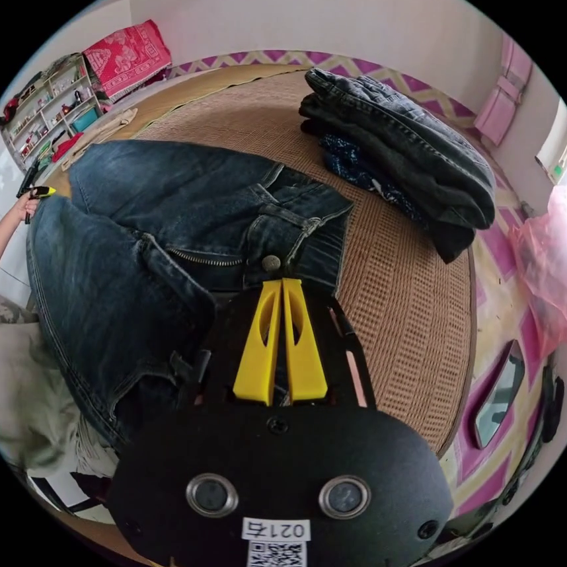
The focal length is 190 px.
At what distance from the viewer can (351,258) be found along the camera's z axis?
24.6 cm

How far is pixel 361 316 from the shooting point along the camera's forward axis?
22.1 cm

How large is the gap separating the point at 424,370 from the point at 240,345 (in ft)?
0.85

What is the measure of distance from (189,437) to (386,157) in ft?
1.20

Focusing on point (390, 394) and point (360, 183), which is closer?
point (390, 394)

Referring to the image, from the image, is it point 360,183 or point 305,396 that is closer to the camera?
point 305,396

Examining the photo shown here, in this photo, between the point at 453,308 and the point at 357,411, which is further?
the point at 453,308

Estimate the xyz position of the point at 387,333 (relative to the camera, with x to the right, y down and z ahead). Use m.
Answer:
(0.133, 0.064, 0.214)

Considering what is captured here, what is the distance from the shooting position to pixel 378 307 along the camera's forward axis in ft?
0.74

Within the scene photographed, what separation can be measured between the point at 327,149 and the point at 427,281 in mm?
282

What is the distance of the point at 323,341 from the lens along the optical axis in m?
0.08

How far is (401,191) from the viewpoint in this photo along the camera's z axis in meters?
0.25

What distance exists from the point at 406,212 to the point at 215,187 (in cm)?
31.2

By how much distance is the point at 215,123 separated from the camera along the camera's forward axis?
386mm

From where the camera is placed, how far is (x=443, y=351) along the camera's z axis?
0.20 m

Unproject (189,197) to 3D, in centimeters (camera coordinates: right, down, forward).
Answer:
(-13.6, -12.5, 23.7)

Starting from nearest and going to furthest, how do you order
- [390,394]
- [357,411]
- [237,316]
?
1. [357,411]
2. [237,316]
3. [390,394]

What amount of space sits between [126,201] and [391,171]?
445 mm

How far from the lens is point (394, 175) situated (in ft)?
0.80

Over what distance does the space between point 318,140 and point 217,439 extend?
468 millimetres

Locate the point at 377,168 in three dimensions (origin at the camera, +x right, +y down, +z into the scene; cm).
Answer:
(16.1, -19.5, 26.2)

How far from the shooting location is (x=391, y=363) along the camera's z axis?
0.661ft

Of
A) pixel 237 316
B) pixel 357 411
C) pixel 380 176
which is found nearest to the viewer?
pixel 357 411
